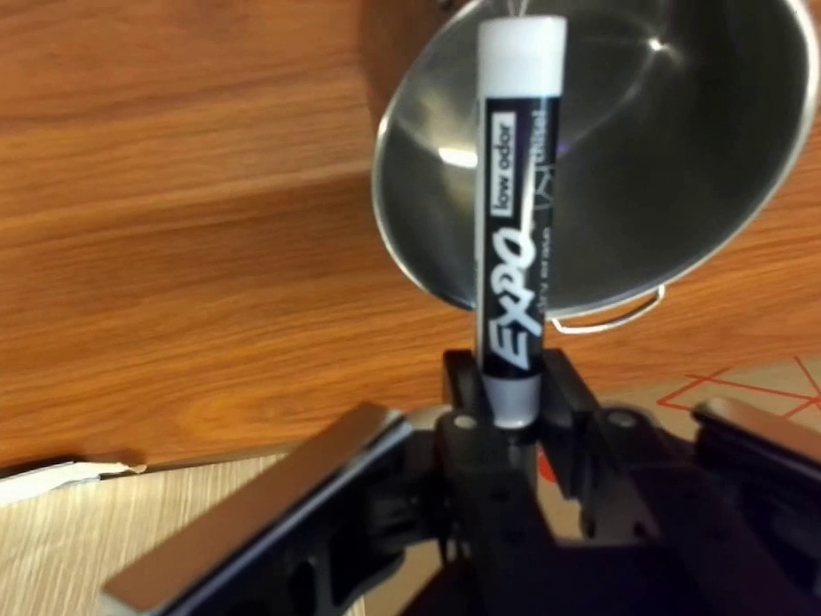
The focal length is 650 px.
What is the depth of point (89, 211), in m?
0.204
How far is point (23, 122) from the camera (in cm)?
17.9
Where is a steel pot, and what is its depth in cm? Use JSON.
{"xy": [690, 100], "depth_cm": 15.9}
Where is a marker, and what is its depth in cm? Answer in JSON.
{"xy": [520, 41], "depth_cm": 12.2}
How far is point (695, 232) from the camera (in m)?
0.153
